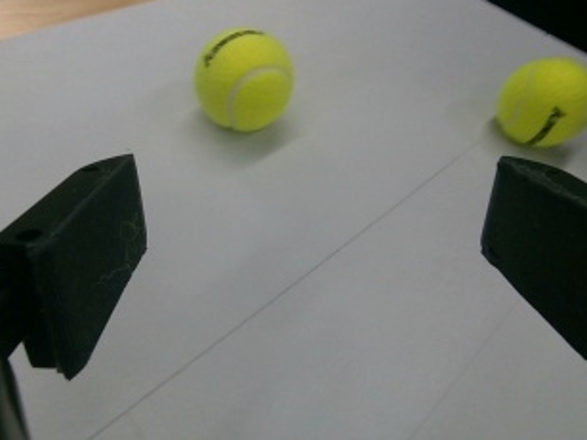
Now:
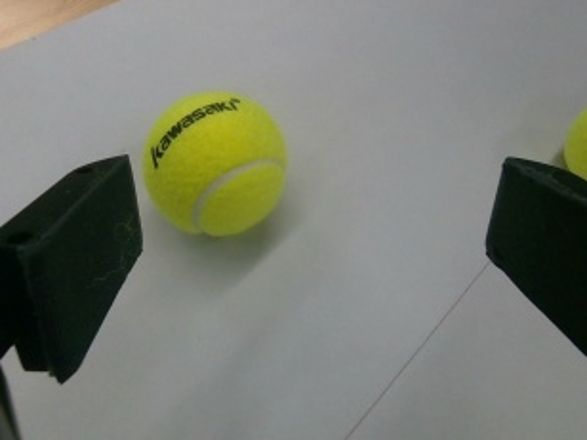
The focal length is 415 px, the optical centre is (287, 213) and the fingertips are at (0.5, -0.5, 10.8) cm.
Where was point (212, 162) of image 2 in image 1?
[245, 62]
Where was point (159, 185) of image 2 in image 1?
[208, 78]
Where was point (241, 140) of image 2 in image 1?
[265, 50]
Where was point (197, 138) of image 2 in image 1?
[237, 46]
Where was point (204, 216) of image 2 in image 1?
[237, 101]
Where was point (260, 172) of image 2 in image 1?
[275, 75]
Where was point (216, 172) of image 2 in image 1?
[248, 68]
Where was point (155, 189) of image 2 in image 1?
[204, 83]
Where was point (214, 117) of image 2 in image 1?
[248, 36]
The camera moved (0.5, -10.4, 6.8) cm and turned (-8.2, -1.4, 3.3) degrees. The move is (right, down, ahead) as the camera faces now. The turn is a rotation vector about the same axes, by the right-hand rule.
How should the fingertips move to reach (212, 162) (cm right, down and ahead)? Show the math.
Same point in image 1: (245, 62)
Lens distortion: small
Without the rotation = (245, 62) rotated by (8.2, 1.4, -3.3) degrees = (242, -6)
Parallax in y = -6 - 162 = -168 px
Pixels from centre = -6 - 213 = -219 px
Depth = (focal length * move down - pixels from centre * move ahead) / parallax = (415 * (-10.4) - (-219) * 6.8) / (-168) = (-4316 - (-1489.2)) / (-168) = -2826.8 / (-168) = 16.8 cm
Right of the camera = (x - centre x) * depth / focal length = (212 - 287) * 16.8 / 415 = -3.0 cm
Down from the camera = (y - centre y) * depth / focal length = (162 - 213) * 16.8 / 415 = -2.1 cm
From the fingertips = (right, down, depth) - fingertips = (-3.0, -2.1, 16.8) - (0.5, -0.5, 10.8) = (-3.5, -1.6, 6.0) cm
Between the fingers? no
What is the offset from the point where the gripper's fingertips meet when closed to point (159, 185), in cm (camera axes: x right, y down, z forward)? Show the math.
Same point in image 1: (208, 78)
Lens distortion: small
Without the rotation = (208, 78) rotated by (8.2, 1.4, -3.3) degrees = (204, 14)
Parallax in y = 14 - 185 = -171 px
Pixels from centre = 14 - 213 = -199 px
Depth = (focal length * move down - pixels from centre * move ahead) / parallax = (415 * (-10.4) - (-199) * 6.8) / (-171) = (-4316 - (-1353.2)) / (-171) = -2962.8 / (-171) = 17.3 cm
Right of the camera = (x - centre x) * depth / focal length = (159 - 287) * 17.3 / 415 = -5.3 cm
Down from the camera = (y - centre y) * depth / focal length = (185 - 213) * 17.3 / 415 = -1.2 cm
From the fingertips = (right, down, depth) - fingertips = (-5.3, -1.2, 17.3) - (0.5, -0.5, 10.8) = (-5.8, -0.7, 6.5) cm
Between the fingers? no
